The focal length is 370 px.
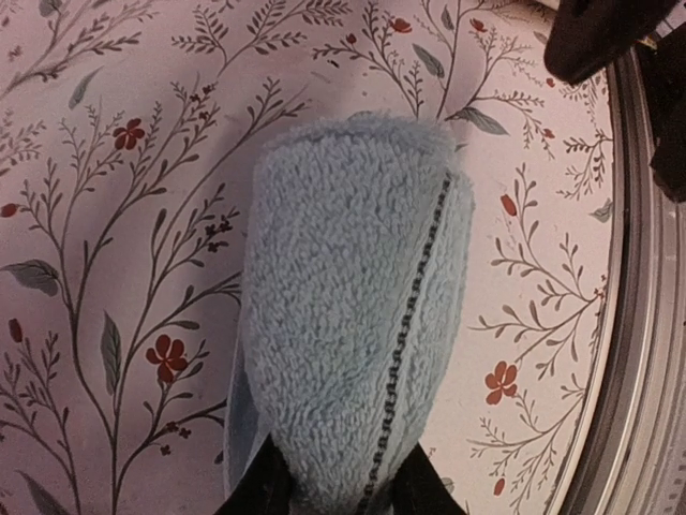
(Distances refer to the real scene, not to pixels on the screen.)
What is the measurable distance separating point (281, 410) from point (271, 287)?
0.084ft

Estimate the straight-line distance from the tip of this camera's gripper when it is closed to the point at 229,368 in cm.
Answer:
4.6

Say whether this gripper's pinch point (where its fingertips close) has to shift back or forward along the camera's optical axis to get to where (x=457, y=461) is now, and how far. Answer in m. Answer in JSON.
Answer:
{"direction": "forward", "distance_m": 0.033}

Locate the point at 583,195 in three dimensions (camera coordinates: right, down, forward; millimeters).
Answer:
(135, -31, 170)

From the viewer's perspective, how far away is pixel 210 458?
10.9cm

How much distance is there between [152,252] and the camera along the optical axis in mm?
119

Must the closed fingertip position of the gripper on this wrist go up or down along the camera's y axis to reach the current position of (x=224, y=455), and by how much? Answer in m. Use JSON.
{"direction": "down", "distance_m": 0.019}

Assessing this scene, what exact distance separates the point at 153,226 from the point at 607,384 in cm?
24.7

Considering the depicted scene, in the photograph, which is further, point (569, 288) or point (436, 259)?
point (569, 288)

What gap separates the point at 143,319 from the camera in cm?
11.4

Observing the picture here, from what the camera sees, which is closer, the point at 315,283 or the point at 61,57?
the point at 315,283

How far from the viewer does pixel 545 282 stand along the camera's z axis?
15.2cm

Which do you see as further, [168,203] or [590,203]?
[590,203]

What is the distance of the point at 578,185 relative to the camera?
17.1 centimetres

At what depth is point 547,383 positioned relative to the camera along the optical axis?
5.60 inches

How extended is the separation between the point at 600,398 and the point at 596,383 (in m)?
0.030

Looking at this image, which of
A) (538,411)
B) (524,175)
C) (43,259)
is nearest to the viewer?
(43,259)

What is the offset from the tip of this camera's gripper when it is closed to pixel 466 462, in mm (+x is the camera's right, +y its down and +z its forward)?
(52, 35, 34)

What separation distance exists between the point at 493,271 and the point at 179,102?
150 mm

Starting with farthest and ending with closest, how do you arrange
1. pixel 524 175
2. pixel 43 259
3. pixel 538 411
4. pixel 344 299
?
pixel 524 175
pixel 538 411
pixel 43 259
pixel 344 299

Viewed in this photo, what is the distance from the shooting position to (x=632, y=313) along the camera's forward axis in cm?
17.5

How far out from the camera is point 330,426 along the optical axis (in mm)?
66

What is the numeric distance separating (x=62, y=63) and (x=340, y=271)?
17.0cm

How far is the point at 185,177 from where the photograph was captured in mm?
127

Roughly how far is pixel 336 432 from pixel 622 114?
0.940 feet

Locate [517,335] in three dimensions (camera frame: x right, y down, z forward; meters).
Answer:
(0.077, 0.036, 0.143)

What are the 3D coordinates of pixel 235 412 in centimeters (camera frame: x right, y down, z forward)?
(-3.5, 5.4, 11.3)
